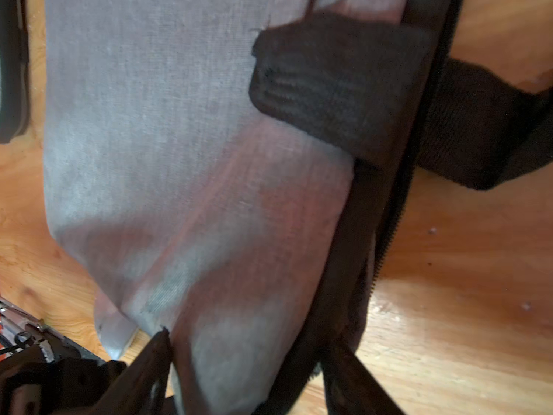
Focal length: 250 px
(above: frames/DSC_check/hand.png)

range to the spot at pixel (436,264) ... 12.1 centimetres
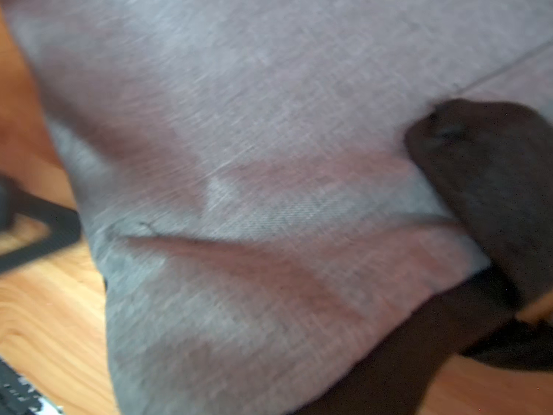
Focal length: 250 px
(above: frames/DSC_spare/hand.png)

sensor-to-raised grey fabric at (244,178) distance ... 12.2 centimetres
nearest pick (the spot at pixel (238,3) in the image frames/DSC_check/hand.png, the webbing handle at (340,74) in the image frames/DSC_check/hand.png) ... the webbing handle at (340,74) in the image frames/DSC_check/hand.png
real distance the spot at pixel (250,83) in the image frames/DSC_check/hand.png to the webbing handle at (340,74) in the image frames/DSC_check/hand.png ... 3.4 centimetres
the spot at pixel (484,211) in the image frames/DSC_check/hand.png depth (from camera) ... 11.2 centimetres
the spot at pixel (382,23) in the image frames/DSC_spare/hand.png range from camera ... 13.5 centimetres
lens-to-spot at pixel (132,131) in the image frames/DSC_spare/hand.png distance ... 14.1 centimetres
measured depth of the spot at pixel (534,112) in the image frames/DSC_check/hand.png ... 9.9 centimetres
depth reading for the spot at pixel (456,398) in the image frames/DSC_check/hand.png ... 12.4 centimetres
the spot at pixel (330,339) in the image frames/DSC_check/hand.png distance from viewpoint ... 8.9 centimetres
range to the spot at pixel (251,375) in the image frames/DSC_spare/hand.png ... 8.5 centimetres
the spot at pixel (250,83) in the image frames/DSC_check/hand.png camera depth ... 9.5 centimetres
